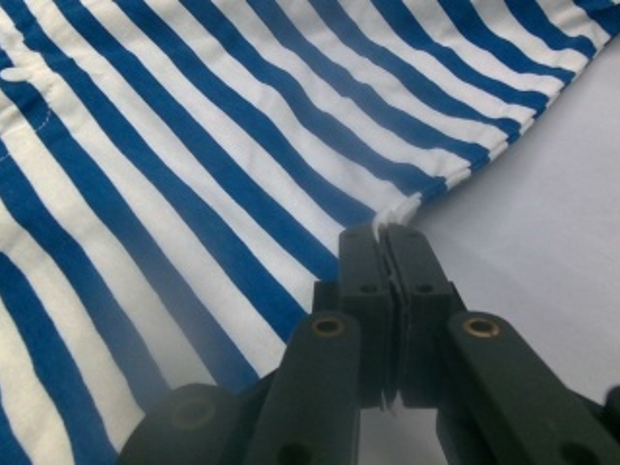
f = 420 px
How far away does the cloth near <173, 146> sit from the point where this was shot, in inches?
about 5.6 inches

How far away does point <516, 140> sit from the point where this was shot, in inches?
about 4.8 inches

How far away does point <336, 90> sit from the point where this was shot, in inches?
about 5.8 inches

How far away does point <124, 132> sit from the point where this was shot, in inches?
about 5.8 inches

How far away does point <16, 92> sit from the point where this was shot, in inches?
about 6.4 inches

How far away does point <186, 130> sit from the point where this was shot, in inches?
about 5.7 inches

